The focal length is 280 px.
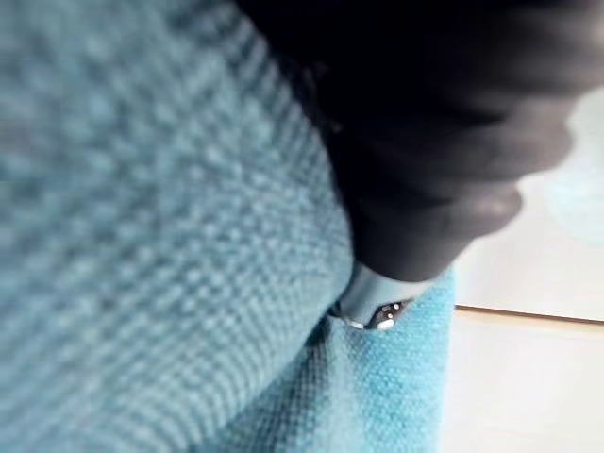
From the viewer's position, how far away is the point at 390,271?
0.07 m

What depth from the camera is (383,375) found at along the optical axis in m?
0.08

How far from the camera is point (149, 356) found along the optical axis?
38mm

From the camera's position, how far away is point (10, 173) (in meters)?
0.03

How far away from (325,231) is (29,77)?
4.7 cm

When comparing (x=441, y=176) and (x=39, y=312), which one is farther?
(x=441, y=176)

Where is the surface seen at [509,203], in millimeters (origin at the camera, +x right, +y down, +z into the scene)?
(41, -7, 58)

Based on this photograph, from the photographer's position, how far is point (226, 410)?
0.169 ft

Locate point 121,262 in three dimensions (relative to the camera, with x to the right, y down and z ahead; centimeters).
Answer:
(-2.3, 0.3, 3.5)

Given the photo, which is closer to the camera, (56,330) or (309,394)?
(56,330)

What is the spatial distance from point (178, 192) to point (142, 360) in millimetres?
23

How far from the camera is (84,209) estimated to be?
3.3 centimetres

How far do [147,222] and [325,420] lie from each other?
0.201ft

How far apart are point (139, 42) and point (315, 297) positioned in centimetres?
5.3

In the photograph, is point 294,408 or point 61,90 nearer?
point 61,90

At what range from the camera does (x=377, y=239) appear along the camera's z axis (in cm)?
6.5

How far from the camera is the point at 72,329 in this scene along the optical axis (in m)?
0.03

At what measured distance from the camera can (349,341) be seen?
0.09m

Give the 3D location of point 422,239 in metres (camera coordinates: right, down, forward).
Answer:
(0.024, 0.001, 0.061)

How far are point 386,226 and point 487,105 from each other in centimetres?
2.8
